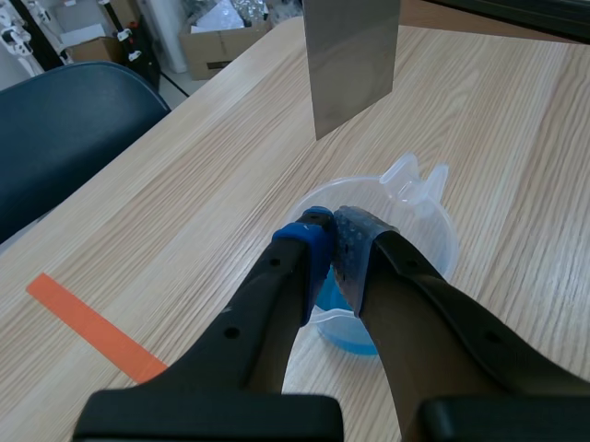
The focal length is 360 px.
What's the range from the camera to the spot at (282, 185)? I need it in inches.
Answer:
Measured from the camera, the spot at (282, 185) is 13.8 inches away.
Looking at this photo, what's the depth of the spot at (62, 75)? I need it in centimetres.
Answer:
The range from the camera to the spot at (62, 75) is 42.9 centimetres.
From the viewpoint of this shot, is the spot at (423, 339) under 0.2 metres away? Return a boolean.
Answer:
true
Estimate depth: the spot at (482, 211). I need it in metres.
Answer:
Measured from the camera, the spot at (482, 211) is 0.298 metres away.
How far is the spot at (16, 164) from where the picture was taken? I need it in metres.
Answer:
From the viewpoint of this photo, the spot at (16, 164) is 0.415 metres away.
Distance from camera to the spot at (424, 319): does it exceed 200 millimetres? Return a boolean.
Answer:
false
